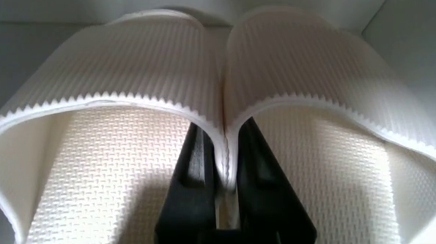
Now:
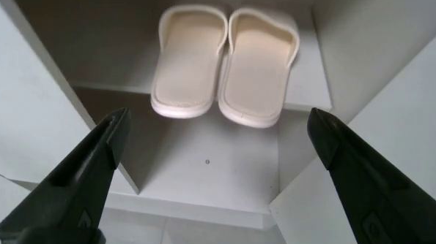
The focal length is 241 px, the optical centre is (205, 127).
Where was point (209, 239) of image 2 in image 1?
out of view
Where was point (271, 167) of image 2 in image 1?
out of view
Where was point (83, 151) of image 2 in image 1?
on the gripper
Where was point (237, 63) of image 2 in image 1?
out of view
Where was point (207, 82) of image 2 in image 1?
out of view
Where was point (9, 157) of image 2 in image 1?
out of view
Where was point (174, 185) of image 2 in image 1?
out of view
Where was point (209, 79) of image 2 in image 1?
out of view
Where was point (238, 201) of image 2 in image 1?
out of view
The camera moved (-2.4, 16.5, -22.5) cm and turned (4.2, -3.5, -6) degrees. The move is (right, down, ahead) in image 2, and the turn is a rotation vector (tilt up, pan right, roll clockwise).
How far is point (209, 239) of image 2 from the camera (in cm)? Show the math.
Same point in image 1: out of view, so can't triangulate
Depth by eye ≈ 57.1 cm
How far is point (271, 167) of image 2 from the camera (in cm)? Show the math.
Same point in image 1: out of view, so can't triangulate
Depth by eye ≈ 48.5 cm
